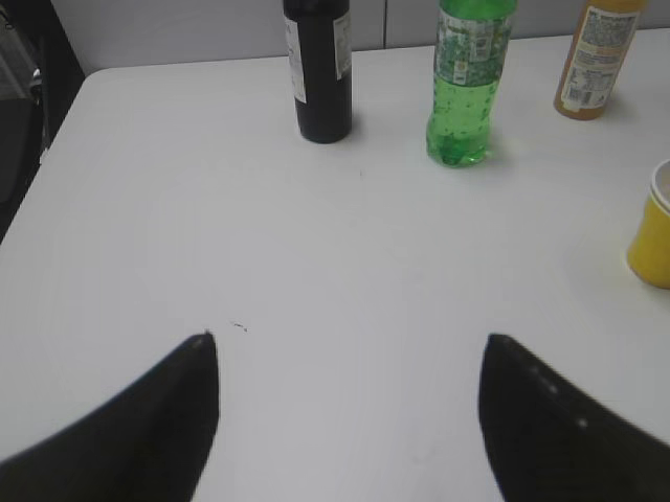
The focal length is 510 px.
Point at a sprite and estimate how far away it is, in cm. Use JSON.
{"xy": [461, 85], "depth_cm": 42.6}
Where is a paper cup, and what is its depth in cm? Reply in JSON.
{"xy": [654, 238], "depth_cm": 36.1}
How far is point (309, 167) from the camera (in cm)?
49.4
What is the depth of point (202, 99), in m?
0.578
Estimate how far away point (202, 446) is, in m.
0.108
